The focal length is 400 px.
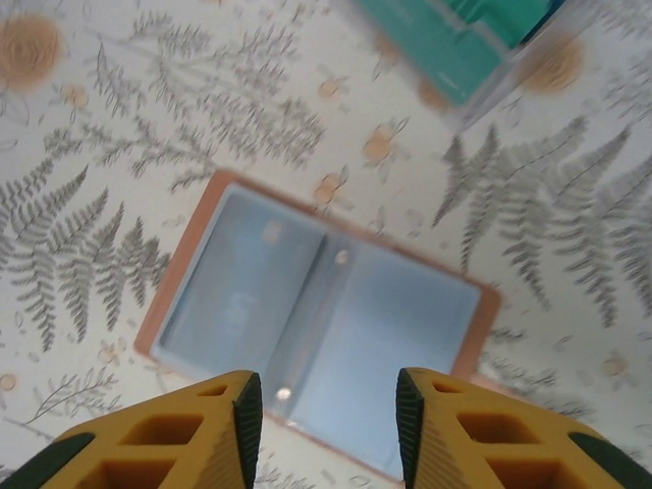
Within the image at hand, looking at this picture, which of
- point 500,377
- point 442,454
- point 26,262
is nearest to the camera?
point 442,454

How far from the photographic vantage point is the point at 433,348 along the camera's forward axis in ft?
0.650

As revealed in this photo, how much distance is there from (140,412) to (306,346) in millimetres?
137

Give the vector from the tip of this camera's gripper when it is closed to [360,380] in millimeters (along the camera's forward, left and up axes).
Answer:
(106, -16, -34)

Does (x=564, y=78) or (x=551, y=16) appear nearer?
(x=551, y=16)

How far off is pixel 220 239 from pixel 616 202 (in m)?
0.201

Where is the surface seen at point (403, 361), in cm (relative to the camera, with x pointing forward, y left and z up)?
(19.9, -3.8, -5.8)

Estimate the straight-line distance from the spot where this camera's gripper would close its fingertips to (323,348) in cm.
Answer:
11.1

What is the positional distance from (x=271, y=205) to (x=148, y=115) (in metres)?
0.090

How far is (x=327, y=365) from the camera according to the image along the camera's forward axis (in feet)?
0.661

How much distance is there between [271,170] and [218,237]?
0.045 m

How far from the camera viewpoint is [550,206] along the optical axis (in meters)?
0.201

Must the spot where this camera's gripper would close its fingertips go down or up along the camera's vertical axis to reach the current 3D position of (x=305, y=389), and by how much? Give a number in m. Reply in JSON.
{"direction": "down", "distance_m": 0.039}

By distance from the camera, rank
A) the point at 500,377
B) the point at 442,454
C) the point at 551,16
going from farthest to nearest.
1. the point at 500,377
2. the point at 551,16
3. the point at 442,454

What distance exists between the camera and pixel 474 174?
205mm

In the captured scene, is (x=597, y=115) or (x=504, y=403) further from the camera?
(x=597, y=115)

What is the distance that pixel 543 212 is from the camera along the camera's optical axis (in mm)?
201

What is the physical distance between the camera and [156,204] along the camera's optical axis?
8.57 inches

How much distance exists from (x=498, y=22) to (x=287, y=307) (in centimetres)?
16.3

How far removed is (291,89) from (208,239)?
0.305ft

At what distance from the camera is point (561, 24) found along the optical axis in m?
0.208

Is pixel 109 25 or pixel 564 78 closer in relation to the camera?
pixel 564 78

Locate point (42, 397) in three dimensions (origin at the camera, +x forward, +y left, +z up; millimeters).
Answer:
(212, 152, -82)

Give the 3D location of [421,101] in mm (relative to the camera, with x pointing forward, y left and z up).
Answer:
(211, -50, 75)

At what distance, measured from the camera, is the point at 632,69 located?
204 millimetres

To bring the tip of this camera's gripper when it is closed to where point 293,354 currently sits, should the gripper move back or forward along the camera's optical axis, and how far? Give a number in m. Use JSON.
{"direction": "forward", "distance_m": 0.110}

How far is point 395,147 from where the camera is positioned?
0.689 ft
